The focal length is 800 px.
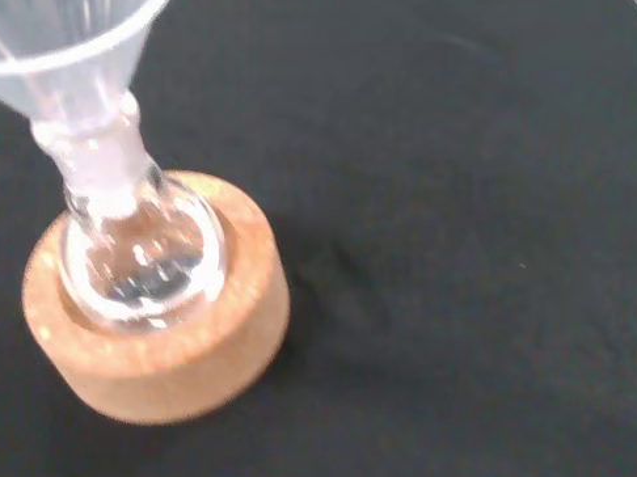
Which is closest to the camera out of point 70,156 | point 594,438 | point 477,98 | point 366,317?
point 70,156

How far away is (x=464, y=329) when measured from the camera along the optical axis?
270mm

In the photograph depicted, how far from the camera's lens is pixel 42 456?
0.26 meters

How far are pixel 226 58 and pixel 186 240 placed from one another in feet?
0.50

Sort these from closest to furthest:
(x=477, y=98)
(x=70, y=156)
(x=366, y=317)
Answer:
(x=70, y=156) → (x=366, y=317) → (x=477, y=98)

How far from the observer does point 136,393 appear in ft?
0.81

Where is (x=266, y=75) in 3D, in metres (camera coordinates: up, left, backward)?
(0.074, 0.023, -0.363)

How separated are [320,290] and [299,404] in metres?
0.04

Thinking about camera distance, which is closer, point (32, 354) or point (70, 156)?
point (70, 156)

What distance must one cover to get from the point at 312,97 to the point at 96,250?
144 millimetres

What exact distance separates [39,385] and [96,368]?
1.81 inches

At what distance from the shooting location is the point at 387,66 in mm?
358

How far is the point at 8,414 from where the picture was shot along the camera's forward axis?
269mm

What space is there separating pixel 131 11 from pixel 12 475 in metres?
0.15

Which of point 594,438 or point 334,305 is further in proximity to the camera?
point 334,305

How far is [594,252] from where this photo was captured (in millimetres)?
284

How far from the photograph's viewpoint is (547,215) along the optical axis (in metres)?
0.30

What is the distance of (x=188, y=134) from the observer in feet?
1.13

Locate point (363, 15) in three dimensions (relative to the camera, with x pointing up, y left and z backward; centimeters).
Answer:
(10.8, -2.2, -38.4)

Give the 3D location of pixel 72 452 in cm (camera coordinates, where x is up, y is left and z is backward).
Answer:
(-6.7, 7.7, -25.8)

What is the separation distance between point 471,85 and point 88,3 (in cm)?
18.6

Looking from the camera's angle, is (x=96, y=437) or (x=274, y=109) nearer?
(x=96, y=437)

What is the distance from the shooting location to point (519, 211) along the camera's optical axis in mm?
298
